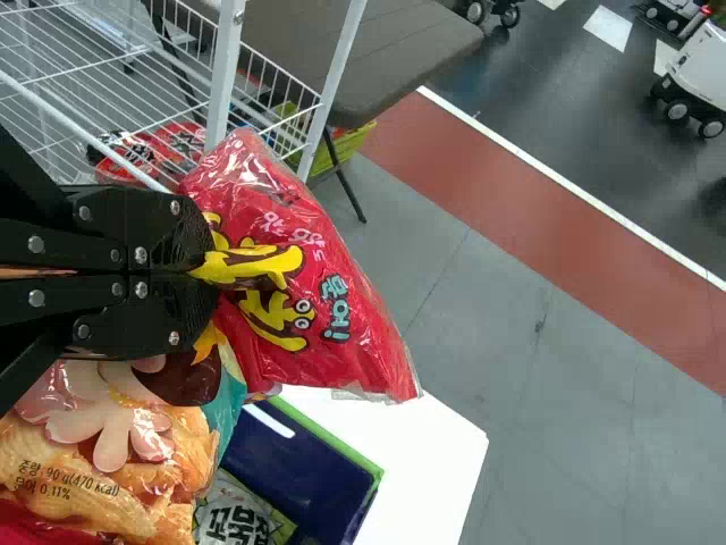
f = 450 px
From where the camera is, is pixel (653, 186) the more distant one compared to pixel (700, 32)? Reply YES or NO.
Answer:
NO.
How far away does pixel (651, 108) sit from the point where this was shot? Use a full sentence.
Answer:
From the lens, pixel (651, 108) is about 401 cm away.
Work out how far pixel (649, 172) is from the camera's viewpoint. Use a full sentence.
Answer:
From where the picture was taken, pixel (649, 172) is about 311 cm away.
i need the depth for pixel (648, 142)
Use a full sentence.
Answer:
The depth of pixel (648, 142) is 346 cm.
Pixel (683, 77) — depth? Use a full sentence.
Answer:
Seen from the camera, pixel (683, 77) lies at a depth of 377 cm.
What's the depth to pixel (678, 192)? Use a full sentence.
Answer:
From the viewpoint of this photo, pixel (678, 192) is 307 cm away.
